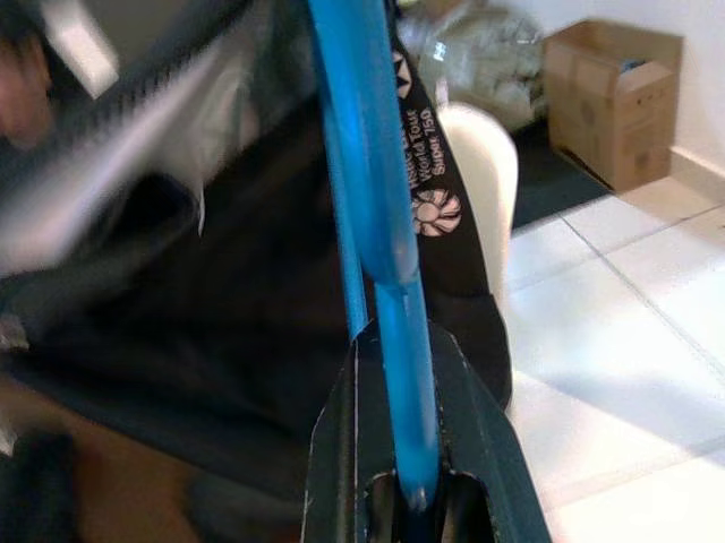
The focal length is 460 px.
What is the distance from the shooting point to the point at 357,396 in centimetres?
7.2

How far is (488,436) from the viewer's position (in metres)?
0.068

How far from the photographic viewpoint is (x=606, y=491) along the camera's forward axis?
0.875 m

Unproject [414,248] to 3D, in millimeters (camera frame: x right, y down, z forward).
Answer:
(7, -2, 60)

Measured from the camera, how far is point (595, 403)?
3.150ft

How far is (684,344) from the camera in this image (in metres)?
0.982

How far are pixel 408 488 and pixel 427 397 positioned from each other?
0.013 m

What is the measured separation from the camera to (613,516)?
0.851 metres

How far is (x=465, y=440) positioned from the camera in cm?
6.7

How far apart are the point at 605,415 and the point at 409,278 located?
1.066 m

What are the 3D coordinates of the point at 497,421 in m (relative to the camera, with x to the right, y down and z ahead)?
(0.021, 0.024, 0.071)

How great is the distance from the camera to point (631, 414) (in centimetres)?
93.5

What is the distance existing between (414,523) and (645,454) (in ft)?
3.431

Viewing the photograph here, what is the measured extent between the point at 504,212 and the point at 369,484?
39.6 cm

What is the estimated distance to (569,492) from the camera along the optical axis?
88.7cm

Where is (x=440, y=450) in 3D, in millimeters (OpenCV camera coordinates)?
(11, 26, 65)
